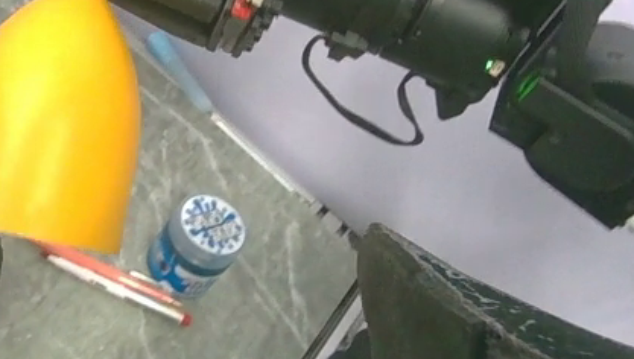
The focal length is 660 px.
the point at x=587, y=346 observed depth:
9.0cm
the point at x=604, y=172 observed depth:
29.1cm
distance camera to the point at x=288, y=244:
67.3cm
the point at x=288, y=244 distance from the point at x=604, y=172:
41.5cm
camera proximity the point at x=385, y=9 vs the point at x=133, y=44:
the point at x=385, y=9
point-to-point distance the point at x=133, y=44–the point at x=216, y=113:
12.6cm
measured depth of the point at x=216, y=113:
75.1cm
